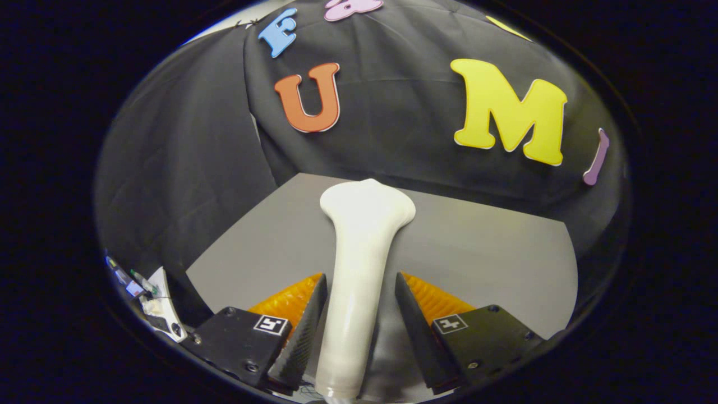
Range to point column 443, row 217 (inches)? Round it. 9
is the plain grey desk at pixel column 493, row 252 closer than 10 inches to the camera yes
Depth estimate for point column 483, row 95, please. Measure in inches. Round it. 11
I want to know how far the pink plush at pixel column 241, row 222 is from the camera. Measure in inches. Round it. no pink plush in this image
